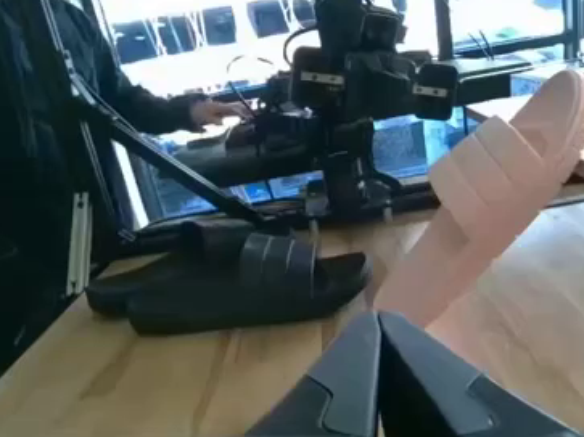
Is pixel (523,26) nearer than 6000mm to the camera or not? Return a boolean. true
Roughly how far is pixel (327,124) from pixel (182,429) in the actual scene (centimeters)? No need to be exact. 46
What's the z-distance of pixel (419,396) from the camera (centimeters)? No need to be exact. 7
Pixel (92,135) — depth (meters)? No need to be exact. 0.74
